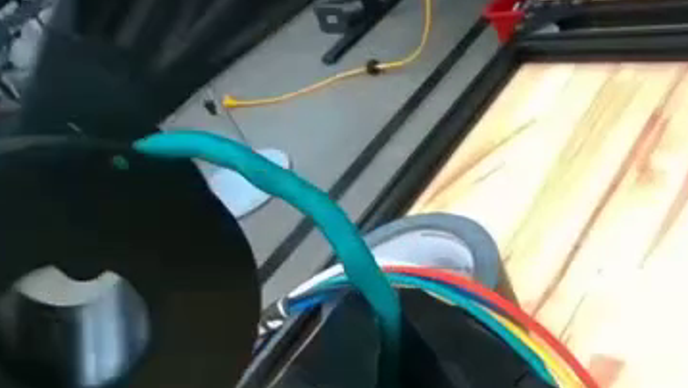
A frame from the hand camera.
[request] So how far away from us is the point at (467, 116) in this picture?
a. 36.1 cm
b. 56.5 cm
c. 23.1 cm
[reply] b
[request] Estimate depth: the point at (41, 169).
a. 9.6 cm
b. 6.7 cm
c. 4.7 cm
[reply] a
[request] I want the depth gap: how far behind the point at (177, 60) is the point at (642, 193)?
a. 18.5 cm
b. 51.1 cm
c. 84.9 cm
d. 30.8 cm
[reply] d
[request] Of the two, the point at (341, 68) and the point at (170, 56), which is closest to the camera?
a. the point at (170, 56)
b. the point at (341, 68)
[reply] a
